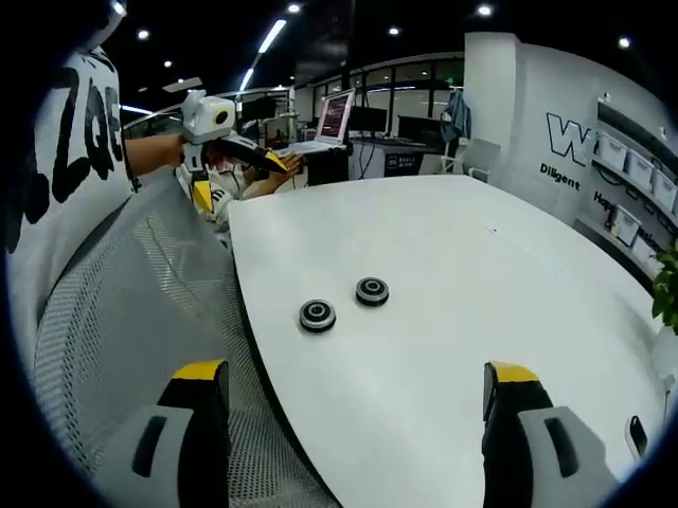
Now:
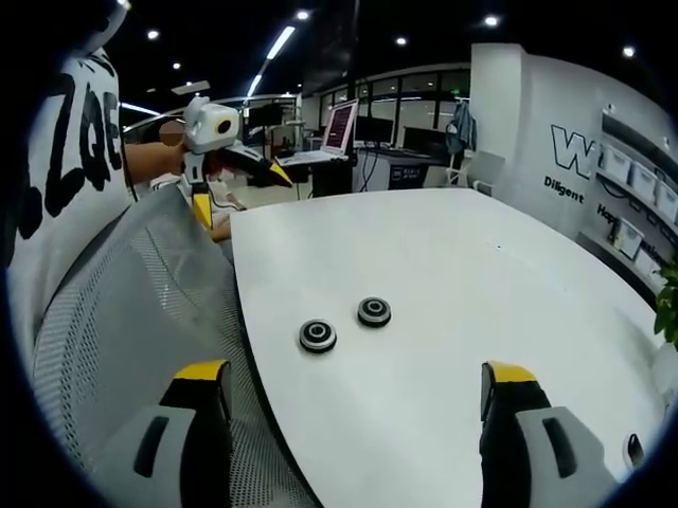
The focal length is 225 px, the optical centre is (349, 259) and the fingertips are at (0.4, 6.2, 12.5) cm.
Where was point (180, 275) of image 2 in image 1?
[182, 268]
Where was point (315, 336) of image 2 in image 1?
[314, 315]
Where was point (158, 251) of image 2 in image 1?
[158, 242]
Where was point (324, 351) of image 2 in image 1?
[323, 331]
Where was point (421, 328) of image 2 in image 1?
[418, 308]
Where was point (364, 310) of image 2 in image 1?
[363, 289]
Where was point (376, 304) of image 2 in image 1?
[374, 283]
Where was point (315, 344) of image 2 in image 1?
[314, 323]
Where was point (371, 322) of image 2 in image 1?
[369, 301]
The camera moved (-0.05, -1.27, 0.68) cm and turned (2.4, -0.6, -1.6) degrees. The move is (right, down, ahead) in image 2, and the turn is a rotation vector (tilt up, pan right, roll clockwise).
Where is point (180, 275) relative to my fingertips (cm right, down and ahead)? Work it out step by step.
Same point in image 1: (182, 268)
Lens distortion: too large to triangulate
Depth by eye ≈ 21.9 cm
Right of the camera ≈ -20.8 cm
Down from the camera ≈ 2.0 cm
Offset = (right, down, depth) − fingertips = (-20.8, 2.0, 21.9) − (0.4, 6.2, 12.5) = (-21.2, -4.2, 9.4) cm
Between the fingers? no
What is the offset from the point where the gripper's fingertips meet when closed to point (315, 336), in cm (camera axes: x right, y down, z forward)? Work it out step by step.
Same point in image 1: (314, 315)
Lens distortion: too large to triangulate
Depth by eye ≈ 24.1 cm
Right of the camera ≈ -3.9 cm
Down from the camera ≈ 8.6 cm
Offset = (right, down, depth) − fingertips = (-3.9, 8.6, 24.1) − (0.4, 6.2, 12.5) = (-4.3, 2.4, 11.6) cm
Between the fingers? no
